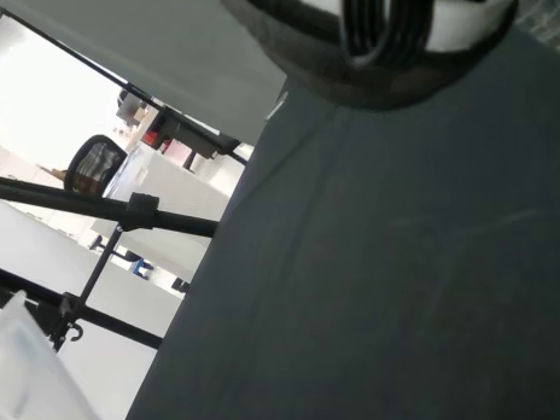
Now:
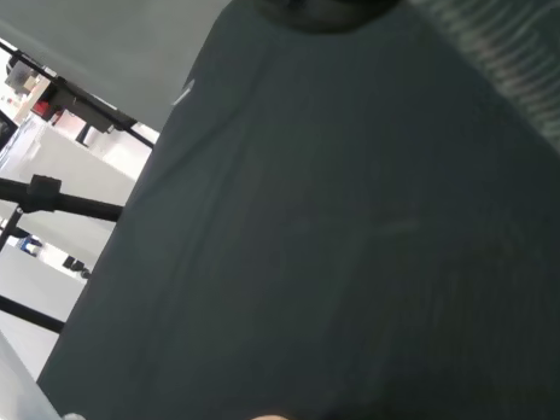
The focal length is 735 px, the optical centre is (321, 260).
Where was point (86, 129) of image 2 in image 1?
[192, 156]
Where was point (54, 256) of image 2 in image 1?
[165, 279]
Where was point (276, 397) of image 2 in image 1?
[372, 418]
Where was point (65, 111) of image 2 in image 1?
[173, 140]
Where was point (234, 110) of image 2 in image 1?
[326, 115]
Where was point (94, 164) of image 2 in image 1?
[198, 187]
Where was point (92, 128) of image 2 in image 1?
[197, 155]
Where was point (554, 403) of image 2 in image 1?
out of view
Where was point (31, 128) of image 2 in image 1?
[139, 156]
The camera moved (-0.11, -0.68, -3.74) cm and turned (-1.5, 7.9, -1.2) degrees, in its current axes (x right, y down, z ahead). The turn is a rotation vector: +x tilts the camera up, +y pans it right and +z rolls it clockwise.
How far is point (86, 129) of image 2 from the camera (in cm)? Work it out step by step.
Same point in image 1: (192, 156)
Lens distortion: small
With the camera's turn undone = (192, 156) rotated by (1.5, -7.9, 1.2) degrees = (86, 128)
Disparity in y = 128 - 129 = -1 px, too small to triangulate
Depth: about 633.1 cm
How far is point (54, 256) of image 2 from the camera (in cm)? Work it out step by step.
Same point in image 1: (165, 279)
Lens distortion: small
With the camera's turn undone = (165, 279) rotated by (1.5, -7.9, 1.2) degrees = (55, 256)
Disparity in x = 55 - 54 = 1 px, too small to triangulate
Depth: about 484.3 cm
